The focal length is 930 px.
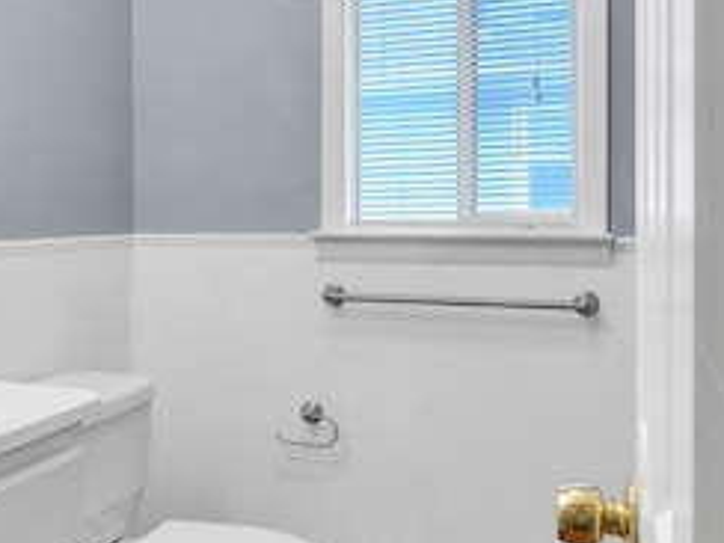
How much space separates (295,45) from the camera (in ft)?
8.17

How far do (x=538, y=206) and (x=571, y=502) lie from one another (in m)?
1.74

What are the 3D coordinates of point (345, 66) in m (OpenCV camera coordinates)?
(-0.05, -0.54, 2.46)

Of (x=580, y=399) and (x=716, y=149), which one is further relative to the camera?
(x=580, y=399)

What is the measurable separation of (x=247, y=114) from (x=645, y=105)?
1949mm

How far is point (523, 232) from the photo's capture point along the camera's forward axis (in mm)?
2358

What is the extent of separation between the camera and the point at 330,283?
8.10 ft

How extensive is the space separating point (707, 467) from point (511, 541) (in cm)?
216

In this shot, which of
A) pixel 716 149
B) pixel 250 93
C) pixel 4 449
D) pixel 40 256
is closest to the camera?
pixel 716 149

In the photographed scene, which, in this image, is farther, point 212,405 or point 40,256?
point 212,405

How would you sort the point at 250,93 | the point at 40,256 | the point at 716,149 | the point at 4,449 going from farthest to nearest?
the point at 250,93 → the point at 40,256 → the point at 4,449 → the point at 716,149

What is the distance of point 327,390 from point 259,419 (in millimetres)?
213

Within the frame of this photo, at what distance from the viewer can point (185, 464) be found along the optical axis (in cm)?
258

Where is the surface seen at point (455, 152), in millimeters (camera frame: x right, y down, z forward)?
(228, -308, 2447)

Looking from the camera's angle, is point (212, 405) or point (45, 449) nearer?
point (45, 449)

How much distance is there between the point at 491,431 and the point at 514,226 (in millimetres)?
512

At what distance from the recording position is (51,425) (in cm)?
118

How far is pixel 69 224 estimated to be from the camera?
2.28 m

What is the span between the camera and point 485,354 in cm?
239

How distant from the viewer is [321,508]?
2.50 m

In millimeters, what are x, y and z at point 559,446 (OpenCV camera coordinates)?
(458, 418, 2347)

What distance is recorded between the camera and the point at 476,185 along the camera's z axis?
2438 millimetres

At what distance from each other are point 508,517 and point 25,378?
1226 mm
